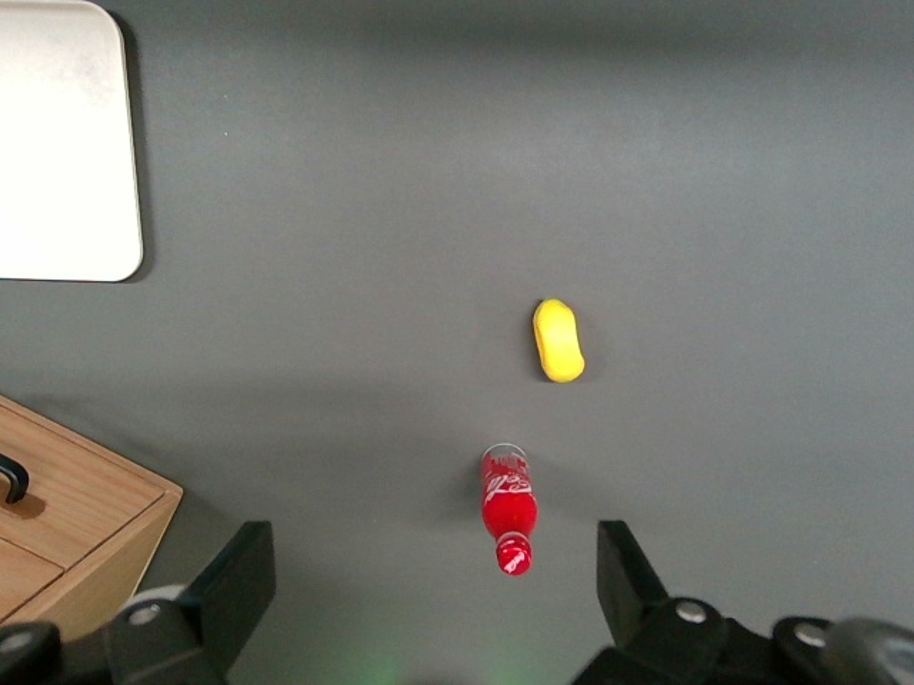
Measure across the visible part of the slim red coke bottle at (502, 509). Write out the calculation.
True span: about 5.0 cm
Edges: (481, 509), (536, 509)
Span in the image = 536 - 481 = 55 px
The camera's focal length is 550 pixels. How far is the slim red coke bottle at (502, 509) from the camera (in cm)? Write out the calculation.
Depth = focal length * true span / span in the image = 550 * 5.0 / 55 = 50.0 cm
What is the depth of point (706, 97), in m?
0.548
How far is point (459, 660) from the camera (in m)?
0.680
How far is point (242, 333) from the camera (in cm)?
59.7
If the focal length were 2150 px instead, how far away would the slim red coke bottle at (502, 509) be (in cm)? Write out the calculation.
Depth = focal length * true span / span in the image = 2150 * 5.0 / 55 = 195.5 cm
